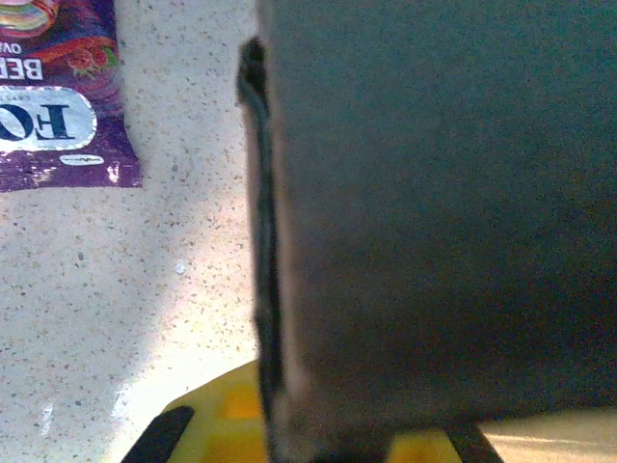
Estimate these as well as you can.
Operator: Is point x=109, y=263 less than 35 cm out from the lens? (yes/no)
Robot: Yes
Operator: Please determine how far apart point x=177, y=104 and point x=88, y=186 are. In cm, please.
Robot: 8.0
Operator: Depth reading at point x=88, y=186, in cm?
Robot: 24.3
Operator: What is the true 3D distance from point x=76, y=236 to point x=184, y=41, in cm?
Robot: 14.9
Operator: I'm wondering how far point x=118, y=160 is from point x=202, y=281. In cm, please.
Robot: 10.1
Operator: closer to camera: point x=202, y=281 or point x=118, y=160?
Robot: point x=118, y=160
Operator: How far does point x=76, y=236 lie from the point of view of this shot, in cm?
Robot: 24.7
